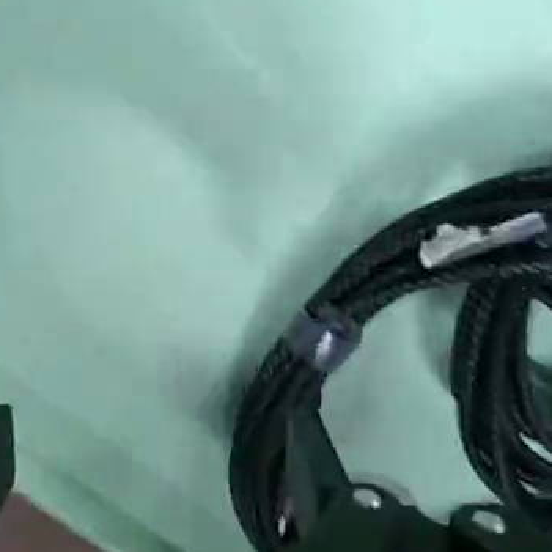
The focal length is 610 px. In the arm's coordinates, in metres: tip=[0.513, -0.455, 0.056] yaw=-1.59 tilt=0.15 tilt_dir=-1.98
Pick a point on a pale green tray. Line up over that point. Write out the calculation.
Pale green tray: pixel (162, 71)
Where the gripper would land: (142, 348)
Error right in the image ~ 0.008 m
Error up in the image ~ 0.091 m
Image right, in the arm's axes = (cos(yaw), sin(yaw)) = (cos(-1.59), sin(-1.59)) = (-0.019, -1.000)
Image up, in the arm's axes = (-sin(yaw), cos(yaw)) = (1.000, -0.019)
Move = error right * image right + error up * image up = 0.008 * (-0.019, -1.000) + 0.091 * (1.000, -0.019) = (0.091, -0.010) m
Target = tip + move = (0.513, -0.455) + (0.091, -0.010) = (0.604, -0.465) m
Distance to move = sqrt(0.091**2 + (-0.010)**2) = 0.092 m
Lined up to begin with (within 0.02 m)? 0.092 >= 0.02, so no
